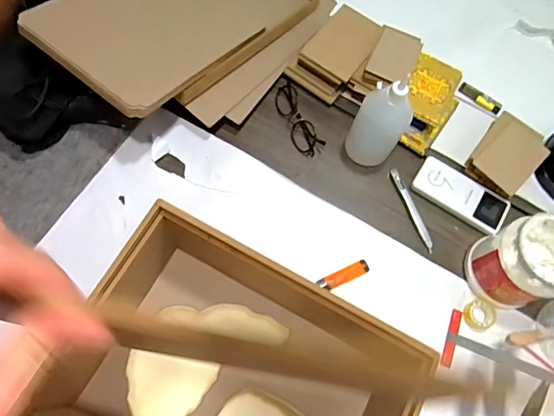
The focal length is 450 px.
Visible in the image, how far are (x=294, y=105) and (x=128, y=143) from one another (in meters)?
0.275

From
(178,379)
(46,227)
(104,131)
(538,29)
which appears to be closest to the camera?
(178,379)

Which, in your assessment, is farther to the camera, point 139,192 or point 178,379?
point 139,192

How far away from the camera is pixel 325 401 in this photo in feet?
1.842

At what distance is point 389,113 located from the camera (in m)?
0.630

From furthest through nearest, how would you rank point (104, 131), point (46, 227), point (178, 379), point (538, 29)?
point (538, 29) → point (104, 131) → point (46, 227) → point (178, 379)

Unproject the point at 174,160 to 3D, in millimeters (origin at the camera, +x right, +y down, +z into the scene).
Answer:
(-164, -76, 711)

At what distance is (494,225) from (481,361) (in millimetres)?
209

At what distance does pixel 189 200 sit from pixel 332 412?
1.189 ft

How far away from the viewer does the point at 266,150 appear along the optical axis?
74.2 centimetres

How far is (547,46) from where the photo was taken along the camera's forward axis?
82.6 cm

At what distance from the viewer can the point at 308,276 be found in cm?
66.4

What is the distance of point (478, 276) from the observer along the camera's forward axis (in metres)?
0.662

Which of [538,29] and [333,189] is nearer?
[333,189]

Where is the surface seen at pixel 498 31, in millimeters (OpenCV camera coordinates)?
(410, -327, 827)

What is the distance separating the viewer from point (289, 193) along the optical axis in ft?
2.390

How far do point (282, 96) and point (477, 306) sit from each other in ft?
1.486

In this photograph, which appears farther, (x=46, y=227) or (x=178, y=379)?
(x=46, y=227)

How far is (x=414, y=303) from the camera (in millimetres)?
664

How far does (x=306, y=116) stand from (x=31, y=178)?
438 mm

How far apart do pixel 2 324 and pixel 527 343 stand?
0.692m

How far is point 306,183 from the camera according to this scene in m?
0.736

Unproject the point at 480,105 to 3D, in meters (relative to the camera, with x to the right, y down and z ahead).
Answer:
(0.355, -0.178, 0.780)
